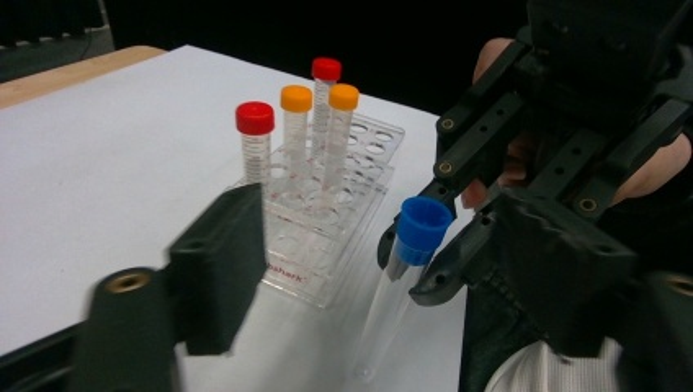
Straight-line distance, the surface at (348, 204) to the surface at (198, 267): 170 mm.
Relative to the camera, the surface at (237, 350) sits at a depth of 217 mm.
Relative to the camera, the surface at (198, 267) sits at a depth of 68 mm.
